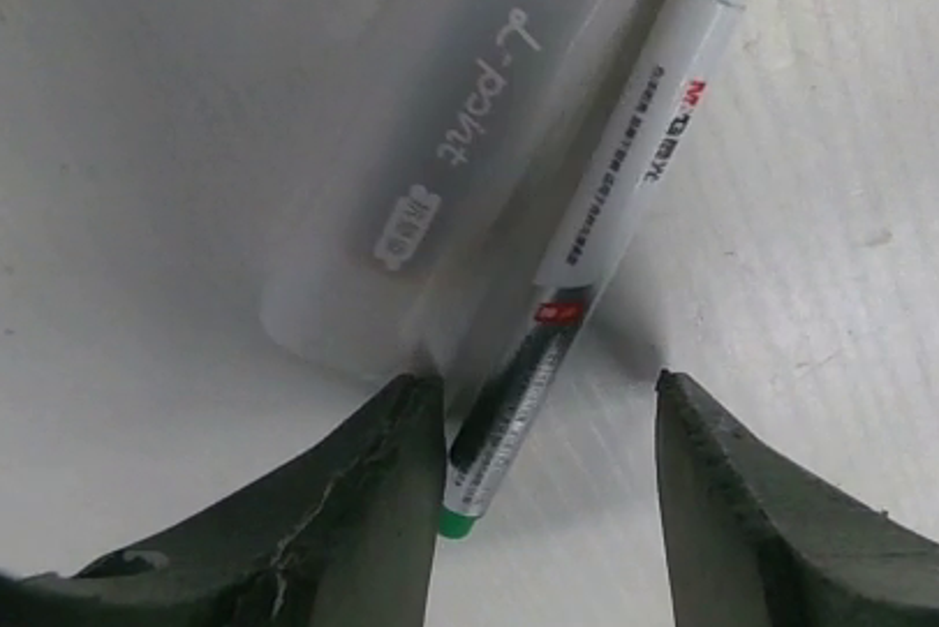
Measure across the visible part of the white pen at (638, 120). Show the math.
True span ≈ 1.1 cm
Edge pixels: (615, 109), (680, 140)
Span in the image = √((680 - 615)² + (140 - 109)²) = 72 px
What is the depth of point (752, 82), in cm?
12.6
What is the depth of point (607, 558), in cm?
17.8
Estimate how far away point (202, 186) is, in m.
0.127
